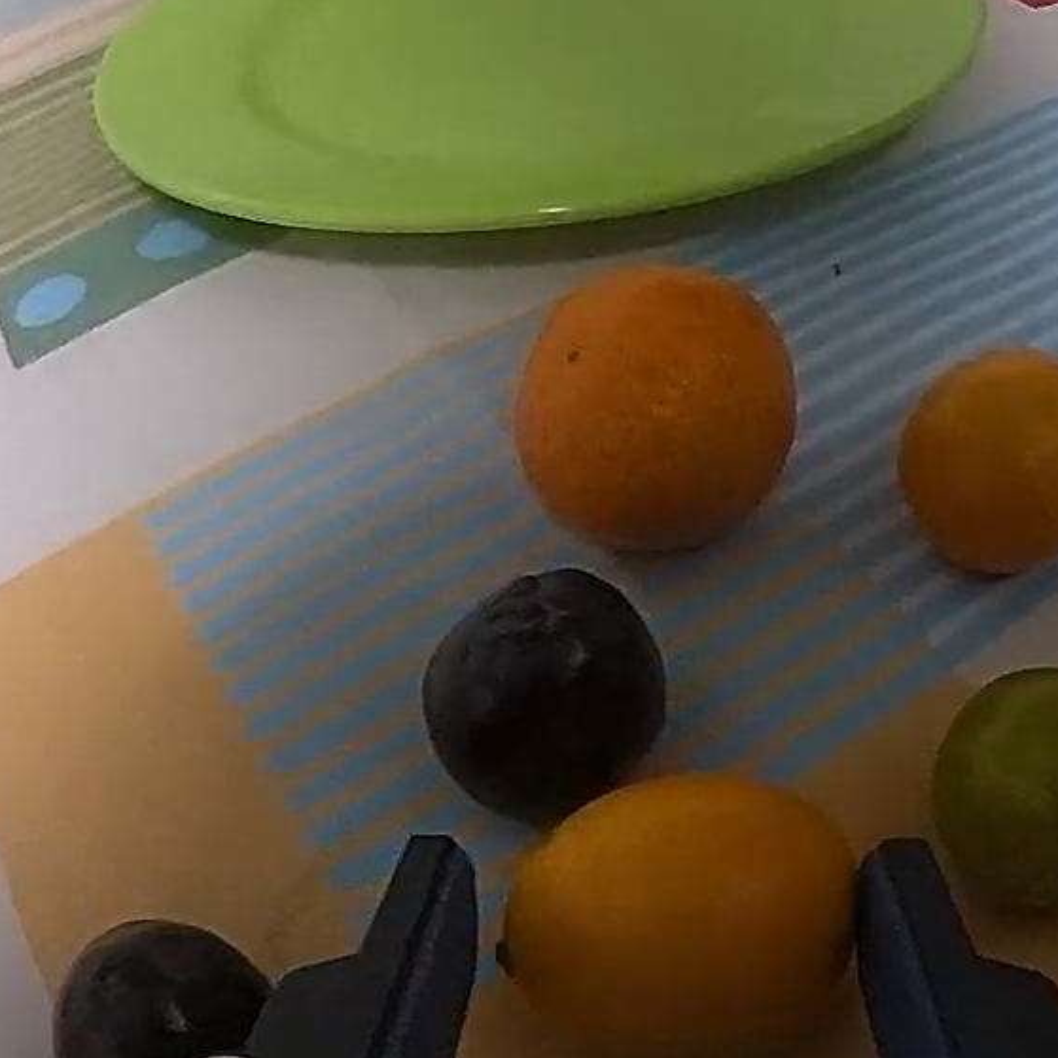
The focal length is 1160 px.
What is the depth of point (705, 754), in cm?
15.1
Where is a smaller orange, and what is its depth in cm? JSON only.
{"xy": [1009, 445], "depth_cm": 15.1}
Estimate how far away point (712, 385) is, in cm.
15.0
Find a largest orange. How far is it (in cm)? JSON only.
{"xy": [652, 421], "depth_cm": 14.9}
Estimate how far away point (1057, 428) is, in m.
0.152
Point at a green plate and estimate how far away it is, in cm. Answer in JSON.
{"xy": [525, 35], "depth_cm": 27.0}
